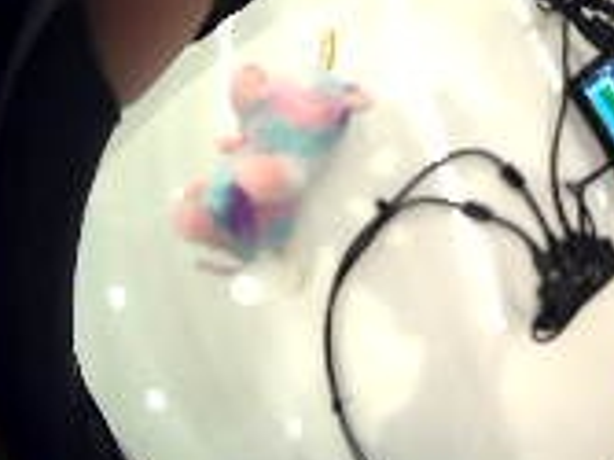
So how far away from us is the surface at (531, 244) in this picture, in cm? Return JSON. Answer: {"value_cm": 17.8}
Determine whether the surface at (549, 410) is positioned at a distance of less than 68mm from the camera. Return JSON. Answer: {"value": false}
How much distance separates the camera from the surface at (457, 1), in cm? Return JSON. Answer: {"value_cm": 20.0}
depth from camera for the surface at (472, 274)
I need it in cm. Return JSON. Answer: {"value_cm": 19.5}
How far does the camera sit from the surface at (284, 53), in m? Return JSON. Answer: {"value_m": 0.244}
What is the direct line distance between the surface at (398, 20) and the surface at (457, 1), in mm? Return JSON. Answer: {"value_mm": 72}
